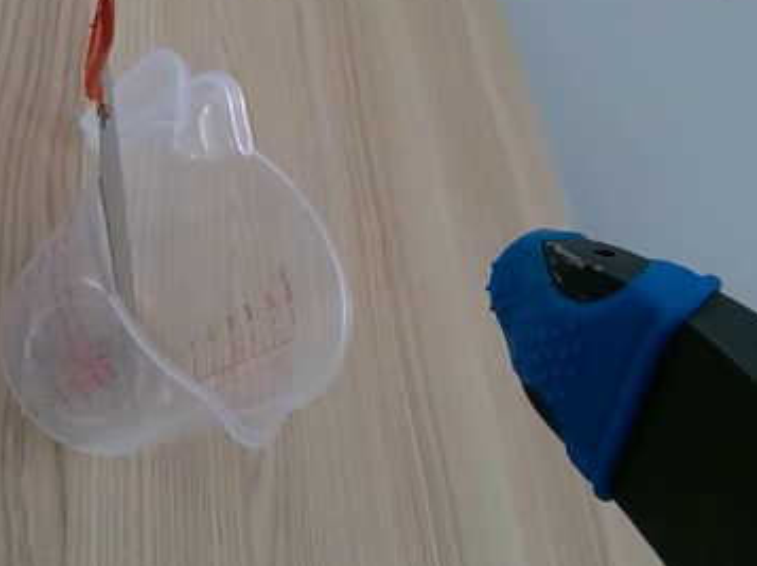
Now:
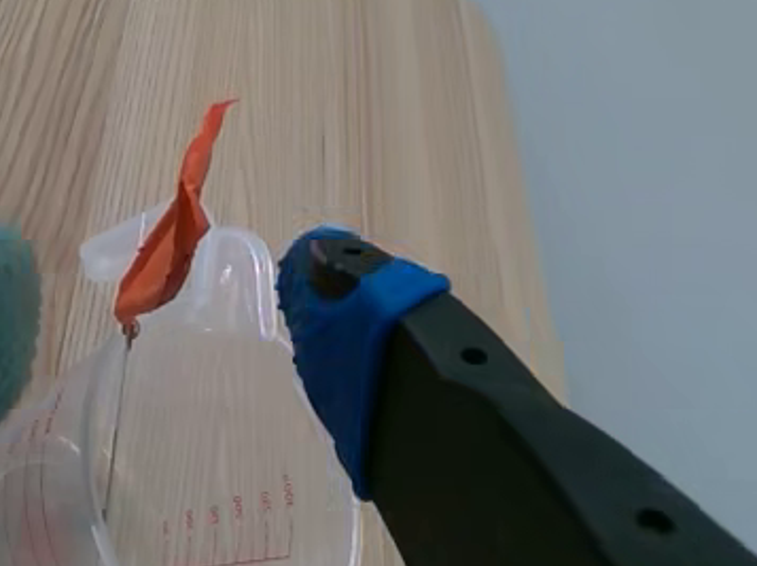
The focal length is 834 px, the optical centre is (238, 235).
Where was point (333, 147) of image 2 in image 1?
[311, 20]
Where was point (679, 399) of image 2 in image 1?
[700, 234]
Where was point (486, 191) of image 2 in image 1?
[471, 49]
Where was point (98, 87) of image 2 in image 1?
out of view
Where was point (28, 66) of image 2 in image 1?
out of view
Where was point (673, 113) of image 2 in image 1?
out of view
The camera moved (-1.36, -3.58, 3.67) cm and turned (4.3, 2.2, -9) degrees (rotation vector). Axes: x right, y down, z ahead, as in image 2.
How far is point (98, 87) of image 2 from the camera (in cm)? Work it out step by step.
In image 1: out of view, so can't triangulate
Estimated depth ≈ 35.9 cm
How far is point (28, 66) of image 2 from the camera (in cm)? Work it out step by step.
In image 1: out of view, so can't triangulate
Estimated depth ≈ 33.5 cm
